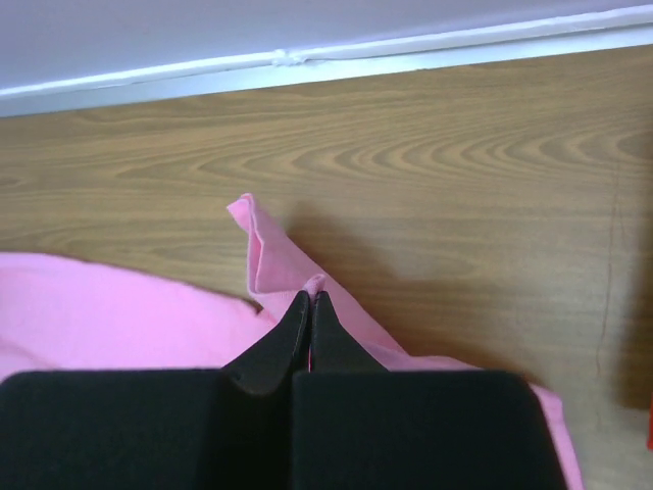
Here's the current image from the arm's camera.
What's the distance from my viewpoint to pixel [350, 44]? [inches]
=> 12.0
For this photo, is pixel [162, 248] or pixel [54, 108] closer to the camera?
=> pixel [162, 248]
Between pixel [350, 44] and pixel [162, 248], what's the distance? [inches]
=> 9.1
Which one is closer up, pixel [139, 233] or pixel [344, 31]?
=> pixel [344, 31]
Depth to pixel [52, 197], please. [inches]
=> 16.3
